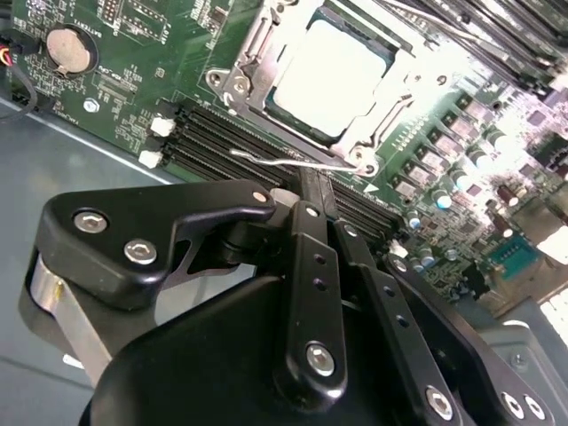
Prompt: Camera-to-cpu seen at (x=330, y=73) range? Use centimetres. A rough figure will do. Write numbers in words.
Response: Sixteen centimetres.

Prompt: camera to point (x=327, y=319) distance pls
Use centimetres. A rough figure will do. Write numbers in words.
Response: Seven centimetres.

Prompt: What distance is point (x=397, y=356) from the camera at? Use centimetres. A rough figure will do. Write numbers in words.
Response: Seven centimetres.

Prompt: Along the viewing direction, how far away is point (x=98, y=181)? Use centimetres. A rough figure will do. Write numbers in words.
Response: Eighteen centimetres.

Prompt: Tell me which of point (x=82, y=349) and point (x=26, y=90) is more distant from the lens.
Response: Point (x=26, y=90).

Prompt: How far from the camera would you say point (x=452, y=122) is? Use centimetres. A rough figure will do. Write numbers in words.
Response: Seventeen centimetres.

